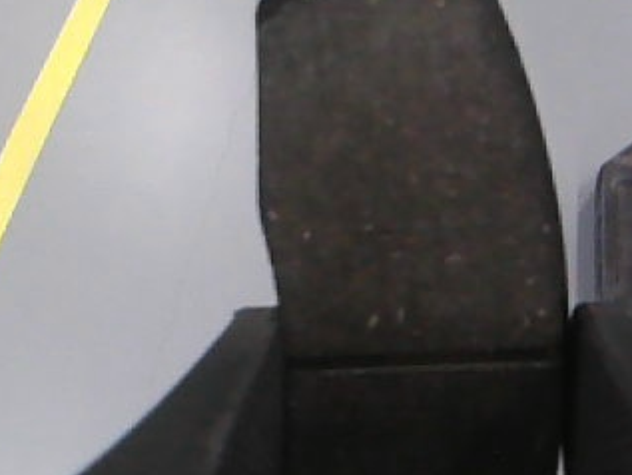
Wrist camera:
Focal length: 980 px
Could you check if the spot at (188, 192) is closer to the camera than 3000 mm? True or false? true
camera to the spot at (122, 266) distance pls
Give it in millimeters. roughly 1319 mm
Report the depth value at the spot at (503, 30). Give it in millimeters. roughly 107 mm
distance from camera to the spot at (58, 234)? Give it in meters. roughly 1.357 m
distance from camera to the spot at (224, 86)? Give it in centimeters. roughly 147.8 cm
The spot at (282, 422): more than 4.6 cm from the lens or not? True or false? true
